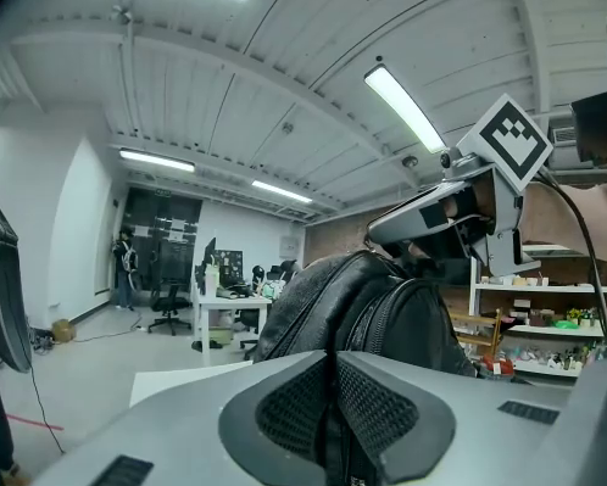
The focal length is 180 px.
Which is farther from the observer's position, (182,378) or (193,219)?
(193,219)

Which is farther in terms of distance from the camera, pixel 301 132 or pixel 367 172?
pixel 367 172

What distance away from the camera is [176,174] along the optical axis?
3.36 metres

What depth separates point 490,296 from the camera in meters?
1.65

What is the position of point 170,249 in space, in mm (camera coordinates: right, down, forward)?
(-2960, 78, 3739)

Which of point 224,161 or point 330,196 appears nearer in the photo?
point 224,161

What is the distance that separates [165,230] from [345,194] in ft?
13.43

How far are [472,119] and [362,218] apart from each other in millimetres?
2830

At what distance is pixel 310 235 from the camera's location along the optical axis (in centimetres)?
550.0

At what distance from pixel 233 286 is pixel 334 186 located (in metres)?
2.99

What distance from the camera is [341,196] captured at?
13.831ft

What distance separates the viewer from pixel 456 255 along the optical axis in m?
0.17

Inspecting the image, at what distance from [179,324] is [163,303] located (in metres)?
0.56

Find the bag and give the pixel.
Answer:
[358,306]

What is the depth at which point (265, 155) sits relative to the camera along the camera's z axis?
9.764ft

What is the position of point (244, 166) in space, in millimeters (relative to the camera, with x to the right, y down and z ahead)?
(-1110, -1425, 3331)

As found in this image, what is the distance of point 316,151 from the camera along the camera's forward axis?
275.0 cm

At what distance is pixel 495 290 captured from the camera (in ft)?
5.28
